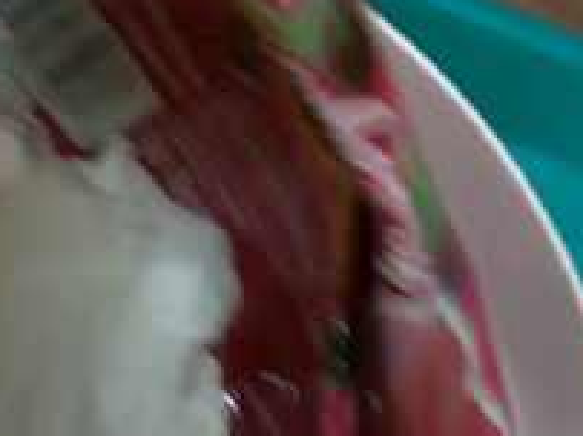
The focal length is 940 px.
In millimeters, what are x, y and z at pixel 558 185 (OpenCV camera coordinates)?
(45, -5, 164)

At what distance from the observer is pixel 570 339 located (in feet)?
0.48

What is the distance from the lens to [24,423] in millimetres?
129

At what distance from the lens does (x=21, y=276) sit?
0.427 ft

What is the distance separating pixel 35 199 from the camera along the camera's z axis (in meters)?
0.13

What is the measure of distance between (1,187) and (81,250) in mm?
15

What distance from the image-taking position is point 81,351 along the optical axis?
13.1cm

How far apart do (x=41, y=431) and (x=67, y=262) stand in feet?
0.08

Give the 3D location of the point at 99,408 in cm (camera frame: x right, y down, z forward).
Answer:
(-2.8, 2.8, 13.1)

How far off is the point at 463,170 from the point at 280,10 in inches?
2.19

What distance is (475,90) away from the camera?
0.513 ft

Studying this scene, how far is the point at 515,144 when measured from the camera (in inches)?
6.38

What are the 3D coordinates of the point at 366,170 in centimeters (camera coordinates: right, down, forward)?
(0.8, -0.5, 10.1)

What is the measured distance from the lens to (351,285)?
109 mm

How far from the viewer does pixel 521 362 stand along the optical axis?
14.9 centimetres
